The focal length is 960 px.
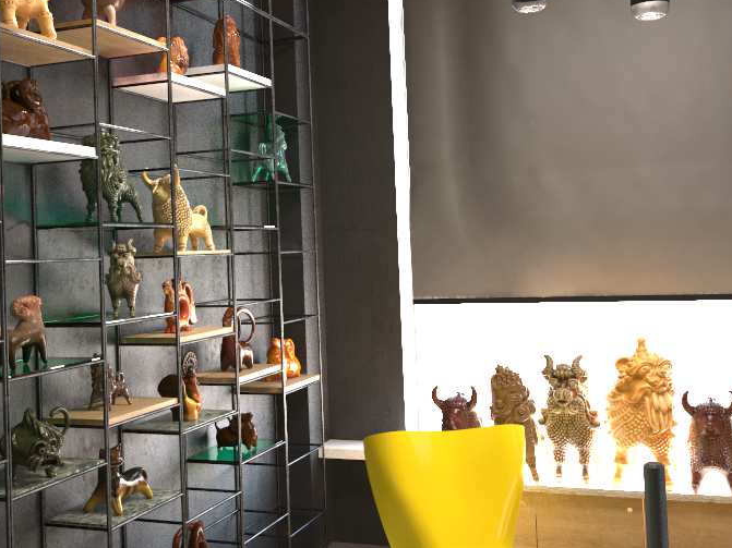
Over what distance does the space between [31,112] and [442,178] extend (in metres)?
2.66

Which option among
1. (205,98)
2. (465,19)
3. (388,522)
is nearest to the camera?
(388,522)

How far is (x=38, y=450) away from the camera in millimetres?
2793

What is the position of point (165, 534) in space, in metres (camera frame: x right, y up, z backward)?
(-0.84, -1.09, -4.04)

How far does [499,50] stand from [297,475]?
2.46 meters

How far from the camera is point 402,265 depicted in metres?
5.29

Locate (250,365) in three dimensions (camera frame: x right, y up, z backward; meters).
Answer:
(-0.53, -0.42, -4.41)

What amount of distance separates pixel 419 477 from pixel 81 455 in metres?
1.28

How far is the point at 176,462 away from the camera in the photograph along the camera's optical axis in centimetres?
413

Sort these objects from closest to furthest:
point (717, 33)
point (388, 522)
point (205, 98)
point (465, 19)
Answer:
1. point (388, 522)
2. point (205, 98)
3. point (717, 33)
4. point (465, 19)

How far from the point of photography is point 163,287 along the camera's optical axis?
150 inches

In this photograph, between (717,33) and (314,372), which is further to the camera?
(314,372)

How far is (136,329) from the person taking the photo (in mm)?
3847

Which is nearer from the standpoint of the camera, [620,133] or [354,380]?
[620,133]

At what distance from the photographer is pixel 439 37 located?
513 cm

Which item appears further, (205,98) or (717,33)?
(717,33)

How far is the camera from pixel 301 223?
5091 mm

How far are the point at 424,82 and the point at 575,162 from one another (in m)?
0.90

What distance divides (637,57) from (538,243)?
1.04 m

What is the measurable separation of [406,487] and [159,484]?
103 cm

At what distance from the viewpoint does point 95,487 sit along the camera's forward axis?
140 inches

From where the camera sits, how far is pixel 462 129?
202 inches

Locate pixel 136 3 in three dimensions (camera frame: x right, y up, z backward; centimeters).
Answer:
(-95, 112, -389)
